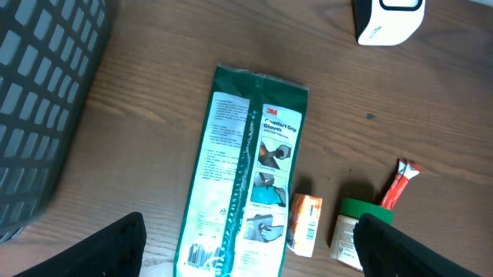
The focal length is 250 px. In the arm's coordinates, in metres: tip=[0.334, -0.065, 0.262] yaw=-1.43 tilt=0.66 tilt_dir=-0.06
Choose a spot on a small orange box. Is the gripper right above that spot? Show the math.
Small orange box: at (305, 211)
Going straight down, the gripper lands at: (219, 198)
Gap right in the picture ≈ 0.110 m
Gap up in the picture ≈ -0.016 m
Picture right, in the arm's axes = (cos(yaw), sin(yaw)) = (cos(-1.43), sin(-1.43)) = (0.140, -0.990)
Picture up, in the arm's axes = (-sin(yaw), cos(yaw)) = (0.990, 0.140)
Move = gap right × picture right + gap up × picture up = 0.110 × (0.140, -0.990) + (-0.016) × (0.990, 0.140) = (0.000, -0.111) m
New position = tip + move = (0.334, -0.065) + (0.000, -0.111) = (0.334, -0.176) m
Length of the move = √(0.000² + (-0.111)²) = 0.111 m
Lined up (within 0.02 m)? 0.111 ≥ 0.02, so no
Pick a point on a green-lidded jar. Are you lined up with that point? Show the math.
Green-lidded jar: at (355, 207)
Going straight down, the gripper lands at: (219, 198)
Gap right in the picture ≈ 0.189 m
Gap up in the picture ≈ -0.013 m
Picture right, in the arm's axes = (cos(yaw), sin(yaw)) = (cos(-1.43), sin(-1.43)) = (0.140, -0.990)
Picture up, in the arm's axes = (-sin(yaw), cos(yaw)) = (0.990, 0.140)
Move = gap right × picture right + gap up × picture up = 0.189 × (0.140, -0.990) + (-0.013) × (0.990, 0.140) = (0.014, -0.189) m
New position = tip + move = (0.334, -0.065) + (0.014, -0.189) = (0.348, -0.254) m
Length of the move = √(0.014² + (-0.189)²) = 0.190 m
Lined up (within 0.02 m)? 0.190 ≥ 0.02, so no
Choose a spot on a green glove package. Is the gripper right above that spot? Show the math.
Green glove package: at (232, 241)
Going straight down, the gripper lands at: (219, 198)
Gap right in the picture ≈ 0.018 m
Gap up in the picture ≈ -0.052 m
Picture right, in the arm's axes = (cos(yaw), sin(yaw)) = (cos(-1.43), sin(-1.43)) = (0.140, -0.990)
Picture up, in the arm's axes = (-sin(yaw), cos(yaw)) = (0.990, 0.140)
Move = gap right × picture right + gap up × picture up = 0.018 × (0.140, -0.990) + (-0.052) × (0.990, 0.140) = (-0.049, -0.025) m
New position = tip + move = (0.334, -0.065) + (-0.049, -0.025) = (0.285, -0.090) m
Length of the move = √((-0.049)² + (-0.025)²) = 0.055 m
Lined up (within 0.02 m)? 0.055 ≥ 0.02, so no
